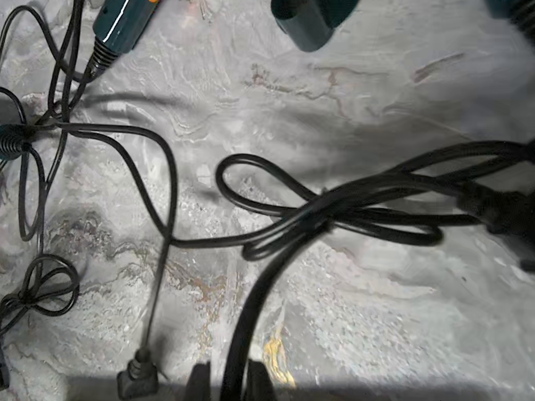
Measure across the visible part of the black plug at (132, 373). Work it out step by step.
Real size: about 3.1 cm
Edges: (117, 377), (157, 368)
Size in the image = sqrt((157 - 117)^2 + (377 - 368)^2) = 41 px
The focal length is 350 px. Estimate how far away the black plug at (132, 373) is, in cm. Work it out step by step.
Depth = focal length * real size / size in the image = 350 * 3.1 / 41 = 26.5 cm
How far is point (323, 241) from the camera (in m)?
0.195
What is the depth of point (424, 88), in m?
0.177
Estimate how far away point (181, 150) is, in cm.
25.6
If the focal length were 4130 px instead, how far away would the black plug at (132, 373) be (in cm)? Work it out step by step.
Depth = focal length * real size / size in the image = 4130 * 3.1 / 41 = 312.3 cm
